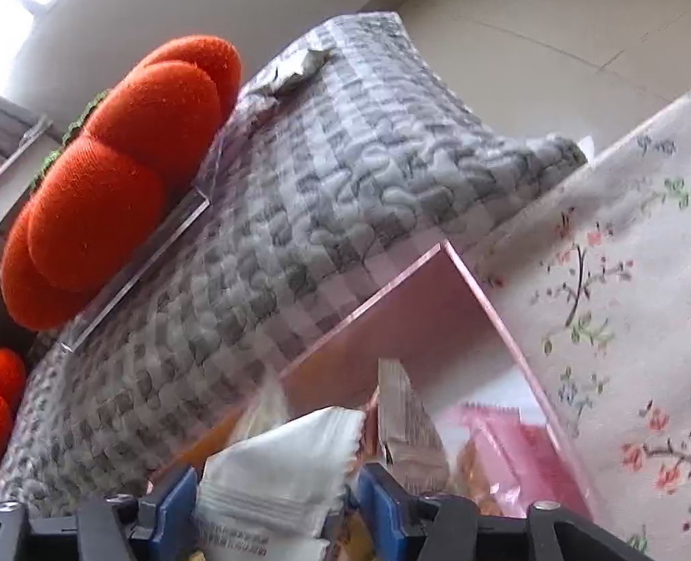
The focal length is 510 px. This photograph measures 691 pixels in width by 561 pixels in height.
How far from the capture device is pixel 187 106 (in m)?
0.40

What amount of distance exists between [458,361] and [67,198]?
12.92 inches

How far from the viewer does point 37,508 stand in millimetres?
394

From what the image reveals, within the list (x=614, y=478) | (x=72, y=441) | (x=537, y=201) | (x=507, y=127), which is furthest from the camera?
(x=507, y=127)

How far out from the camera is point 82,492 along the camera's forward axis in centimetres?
38.2

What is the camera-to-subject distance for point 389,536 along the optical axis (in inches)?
3.52

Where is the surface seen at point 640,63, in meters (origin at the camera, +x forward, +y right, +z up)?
(0.769, 0.561, 0.424)

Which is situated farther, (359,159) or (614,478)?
(359,159)

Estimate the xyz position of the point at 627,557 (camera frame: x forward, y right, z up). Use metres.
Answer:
(0.064, 0.048, -0.042)

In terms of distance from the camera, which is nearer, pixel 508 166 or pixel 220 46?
pixel 508 166

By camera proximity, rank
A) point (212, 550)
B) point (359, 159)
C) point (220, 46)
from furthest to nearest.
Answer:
point (220, 46), point (359, 159), point (212, 550)

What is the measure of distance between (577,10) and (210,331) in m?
1.17

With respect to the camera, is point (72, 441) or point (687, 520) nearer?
point (687, 520)

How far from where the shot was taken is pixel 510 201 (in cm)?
27.1

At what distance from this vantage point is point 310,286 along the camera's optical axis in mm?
299

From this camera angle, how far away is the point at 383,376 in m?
0.20

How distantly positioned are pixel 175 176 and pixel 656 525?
0.41 m

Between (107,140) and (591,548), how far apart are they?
42.8cm

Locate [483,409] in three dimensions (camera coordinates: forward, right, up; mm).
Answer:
(179, 52, -46)

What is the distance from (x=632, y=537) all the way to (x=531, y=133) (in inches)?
33.66

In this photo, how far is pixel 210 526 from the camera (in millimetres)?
111

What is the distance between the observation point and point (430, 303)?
0.831 feet

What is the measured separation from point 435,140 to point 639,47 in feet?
2.69
